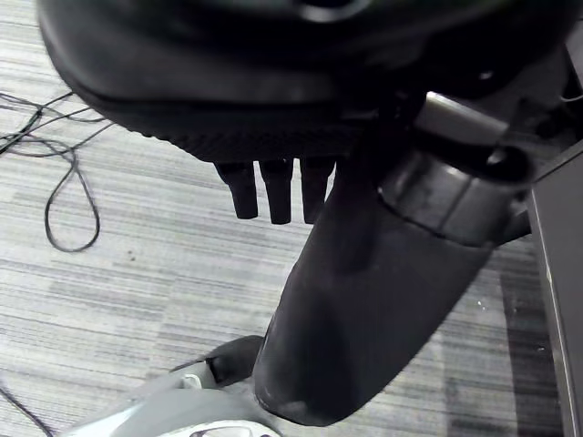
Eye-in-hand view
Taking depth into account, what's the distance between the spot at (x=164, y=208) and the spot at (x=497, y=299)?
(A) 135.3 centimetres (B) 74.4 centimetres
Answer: B
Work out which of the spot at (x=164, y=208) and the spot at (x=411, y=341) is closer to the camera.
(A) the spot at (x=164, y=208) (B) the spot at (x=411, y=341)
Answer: B
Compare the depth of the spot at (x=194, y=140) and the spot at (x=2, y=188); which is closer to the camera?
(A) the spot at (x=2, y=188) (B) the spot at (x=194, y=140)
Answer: B
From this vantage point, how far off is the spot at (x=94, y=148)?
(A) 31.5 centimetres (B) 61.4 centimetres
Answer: B
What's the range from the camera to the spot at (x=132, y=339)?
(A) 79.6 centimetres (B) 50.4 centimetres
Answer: B
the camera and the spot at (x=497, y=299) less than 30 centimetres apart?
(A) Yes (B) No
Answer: B
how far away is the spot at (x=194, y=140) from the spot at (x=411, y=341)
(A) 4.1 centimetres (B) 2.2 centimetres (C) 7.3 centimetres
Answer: C
